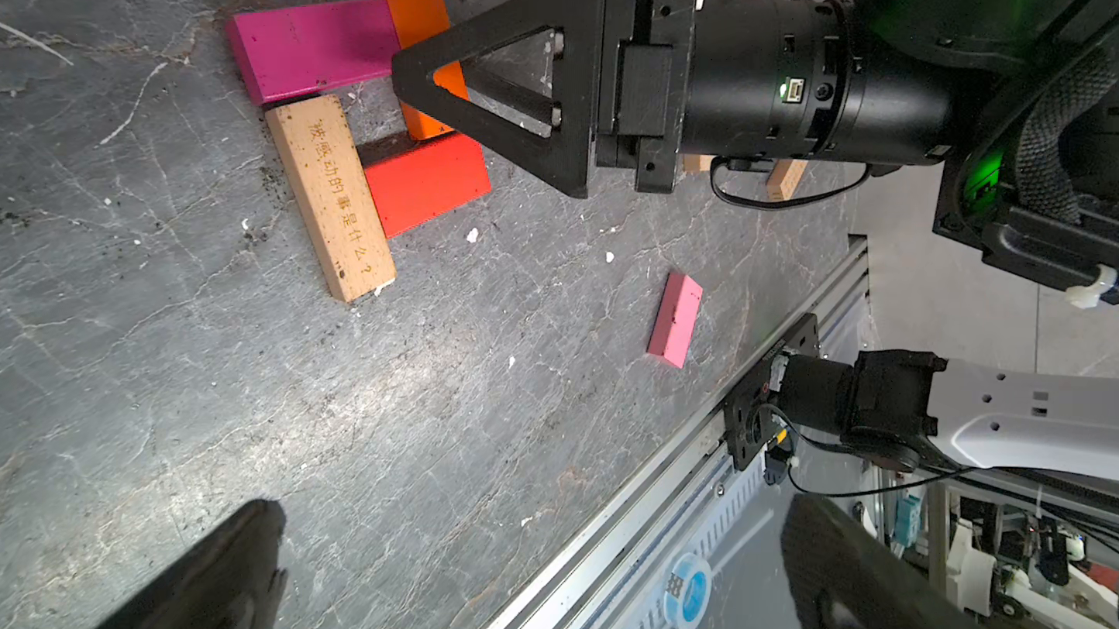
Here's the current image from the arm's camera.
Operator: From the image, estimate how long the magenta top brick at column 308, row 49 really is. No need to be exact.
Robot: Roughly 0.06 m.
